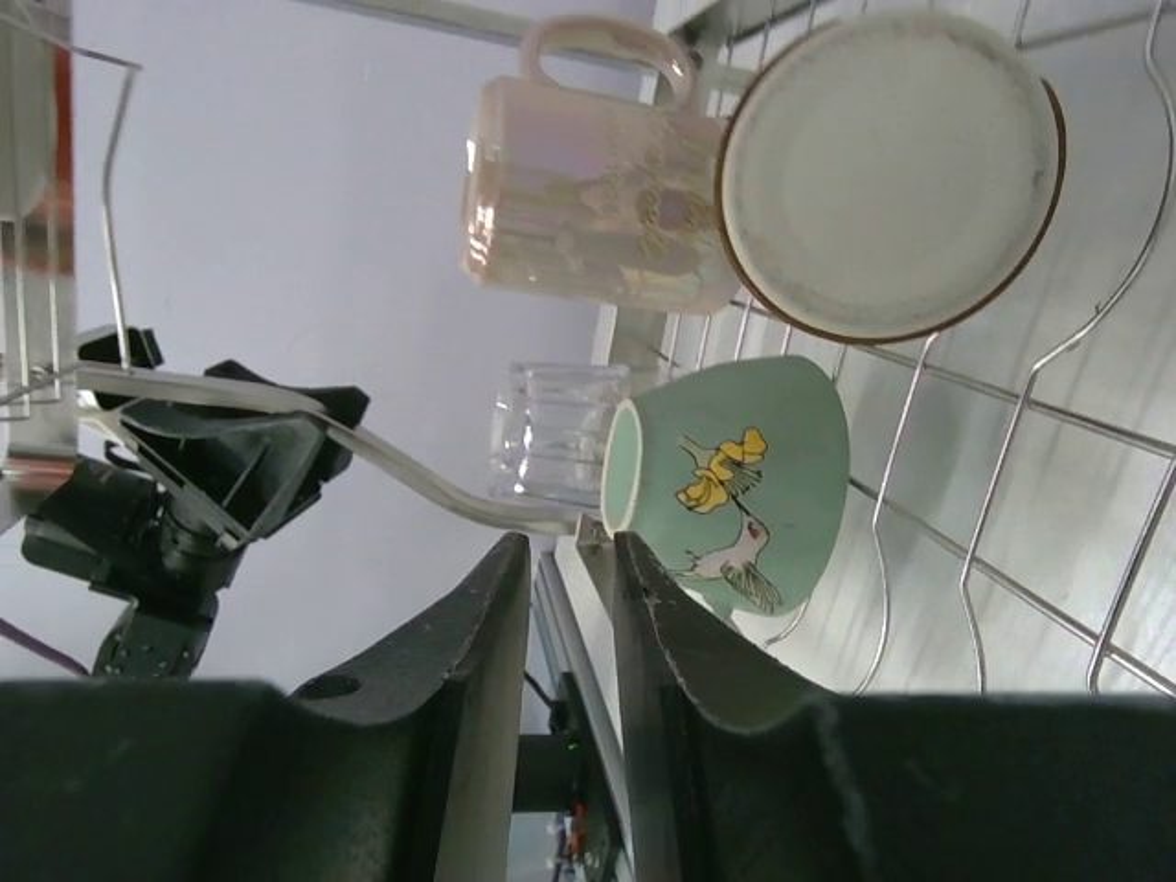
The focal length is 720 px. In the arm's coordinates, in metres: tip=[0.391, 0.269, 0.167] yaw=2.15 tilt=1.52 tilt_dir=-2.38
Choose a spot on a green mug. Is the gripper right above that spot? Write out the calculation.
Green mug: at (728, 458)
Where the gripper would land: (1114, 605)
Offset right in the picture ≈ -0.053 m
Offset up in the picture ≈ 0.058 m
Picture right, in the arm's axes = (cos(yaw), sin(yaw)) = (cos(2.15), sin(2.15)) = (-0.547, 0.837)
Picture up, in the arm's axes = (-sin(yaw), cos(yaw)) = (-0.837, -0.547)
Move = offset right * picture right + offset up * picture up = -0.053 * (-0.547, 0.837) + 0.058 * (-0.837, -0.547) = (-0.020, -0.076) m
Goal = tip + move = (0.391, 0.269) + (-0.020, -0.076) = (0.371, 0.193) m
Distance to move = sqrt((-0.020)^2 + (-0.076)^2) = 0.079 m
Lined up (within 0.02 m)? 0.079 >= 0.02, so no
